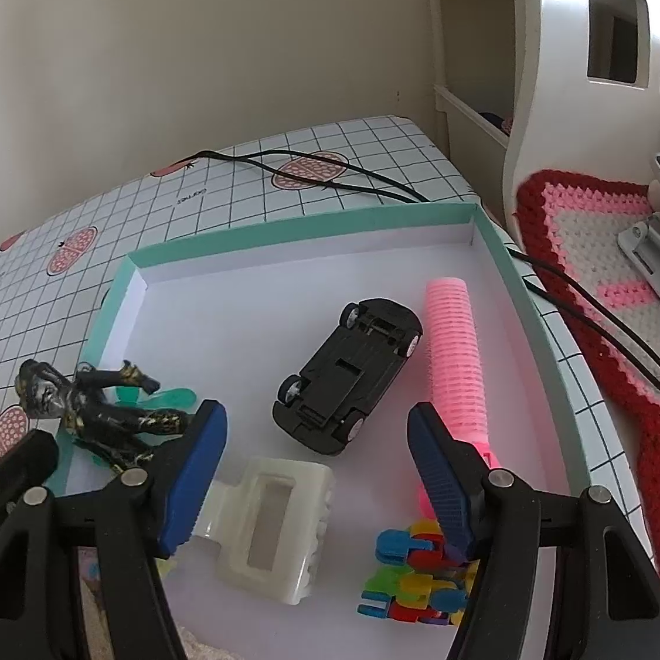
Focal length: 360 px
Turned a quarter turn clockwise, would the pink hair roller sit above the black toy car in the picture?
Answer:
no
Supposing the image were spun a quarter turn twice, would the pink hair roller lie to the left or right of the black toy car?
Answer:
left
